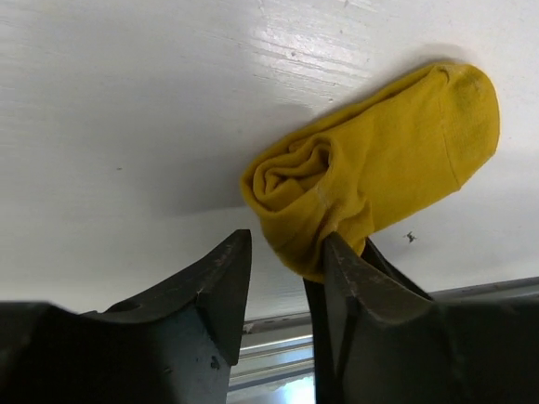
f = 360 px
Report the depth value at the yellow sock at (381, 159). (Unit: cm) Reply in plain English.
Seen from the camera, the yellow sock at (381, 159) lies at a depth of 15.7 centimeters.
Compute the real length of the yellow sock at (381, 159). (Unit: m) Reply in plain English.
The longest side of the yellow sock at (381, 159) is approximately 0.117 meters.
